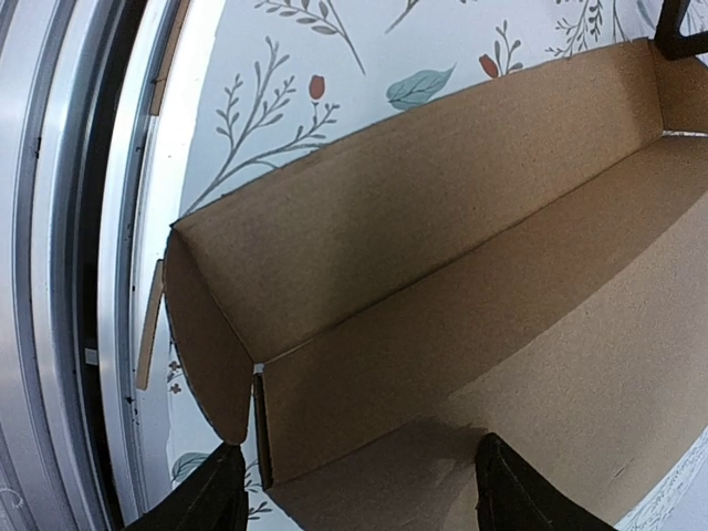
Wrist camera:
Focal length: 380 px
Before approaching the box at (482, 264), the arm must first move 4 centimeters to the right and 3 centimeters up.
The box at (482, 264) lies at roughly 13 centimeters from the camera.
